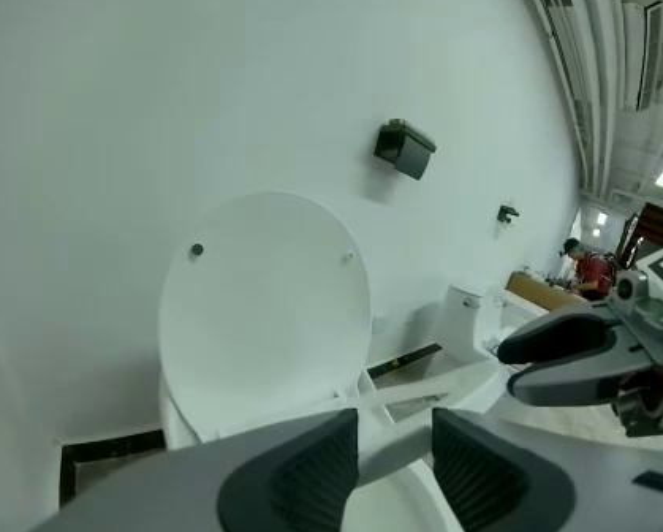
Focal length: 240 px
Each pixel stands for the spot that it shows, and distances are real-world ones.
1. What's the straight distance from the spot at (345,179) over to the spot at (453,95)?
Somewhere around 61.3 cm.
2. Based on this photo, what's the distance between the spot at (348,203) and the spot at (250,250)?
It's about 46.1 cm.
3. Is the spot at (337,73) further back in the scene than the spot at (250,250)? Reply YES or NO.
YES
